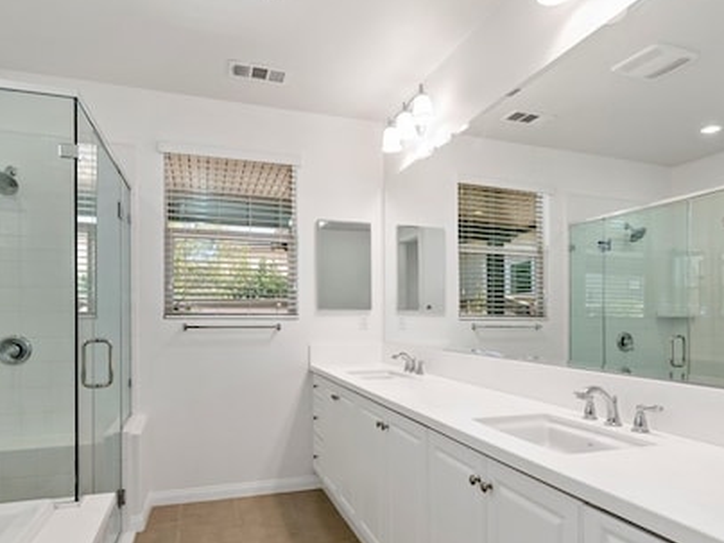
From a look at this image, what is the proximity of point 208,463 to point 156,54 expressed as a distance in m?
2.43

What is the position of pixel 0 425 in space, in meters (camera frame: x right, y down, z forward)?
(-1.76, 0.76, 2.39)

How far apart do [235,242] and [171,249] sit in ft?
1.30

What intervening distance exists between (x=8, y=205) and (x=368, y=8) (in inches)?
79.5

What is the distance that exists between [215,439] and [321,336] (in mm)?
965

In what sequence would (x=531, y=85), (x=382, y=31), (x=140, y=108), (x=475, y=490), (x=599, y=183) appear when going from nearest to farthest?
(x=475, y=490) < (x=599, y=183) < (x=531, y=85) < (x=382, y=31) < (x=140, y=108)

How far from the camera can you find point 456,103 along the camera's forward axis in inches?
103

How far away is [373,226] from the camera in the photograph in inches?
139

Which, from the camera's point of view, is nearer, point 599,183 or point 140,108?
point 599,183

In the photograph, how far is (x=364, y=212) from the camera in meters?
3.54

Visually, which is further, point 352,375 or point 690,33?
point 352,375

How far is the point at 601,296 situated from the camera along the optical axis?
164 centimetres

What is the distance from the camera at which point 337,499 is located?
2633mm

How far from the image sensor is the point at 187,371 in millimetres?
3099

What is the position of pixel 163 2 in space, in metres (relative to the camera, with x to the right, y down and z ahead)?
(-0.88, -1.20, 2.34)

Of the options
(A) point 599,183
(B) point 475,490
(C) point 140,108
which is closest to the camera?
(B) point 475,490

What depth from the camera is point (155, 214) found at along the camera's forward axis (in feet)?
10.3

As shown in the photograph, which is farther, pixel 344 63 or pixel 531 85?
pixel 344 63

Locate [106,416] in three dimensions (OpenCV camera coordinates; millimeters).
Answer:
(-1256, 725, 2397)

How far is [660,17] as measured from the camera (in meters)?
1.43

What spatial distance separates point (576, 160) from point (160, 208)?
2461 mm

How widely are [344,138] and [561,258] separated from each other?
2.12 metres

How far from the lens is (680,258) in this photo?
4.40 feet
